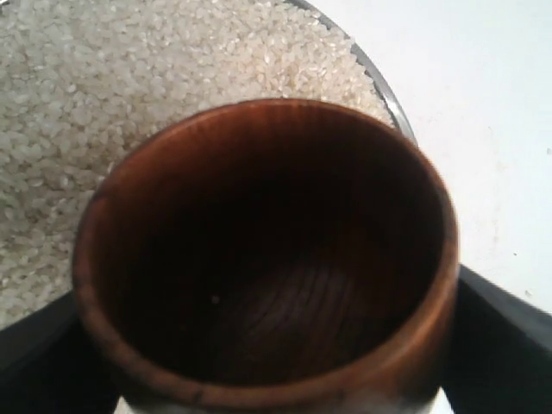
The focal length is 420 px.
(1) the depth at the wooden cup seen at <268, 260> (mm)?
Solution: 132 millimetres
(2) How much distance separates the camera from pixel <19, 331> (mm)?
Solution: 76 millimetres
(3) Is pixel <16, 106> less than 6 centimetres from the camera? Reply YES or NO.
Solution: NO
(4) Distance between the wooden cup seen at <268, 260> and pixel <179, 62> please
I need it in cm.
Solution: 9.1 centimetres
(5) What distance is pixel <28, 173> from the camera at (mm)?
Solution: 147 millimetres
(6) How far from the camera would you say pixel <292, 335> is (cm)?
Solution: 12.4 centimetres
